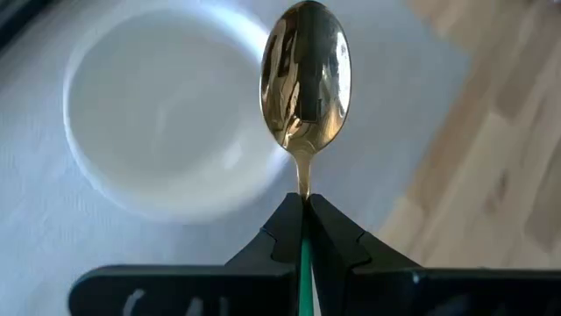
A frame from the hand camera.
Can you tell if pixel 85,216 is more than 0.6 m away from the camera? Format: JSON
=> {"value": false}
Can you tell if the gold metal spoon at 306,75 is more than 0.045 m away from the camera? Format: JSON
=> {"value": true}
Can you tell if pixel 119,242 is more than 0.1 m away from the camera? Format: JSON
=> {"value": true}
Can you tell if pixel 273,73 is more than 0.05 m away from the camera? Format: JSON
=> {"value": true}
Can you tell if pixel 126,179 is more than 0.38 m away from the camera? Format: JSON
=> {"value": false}
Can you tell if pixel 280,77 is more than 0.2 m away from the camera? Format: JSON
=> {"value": false}
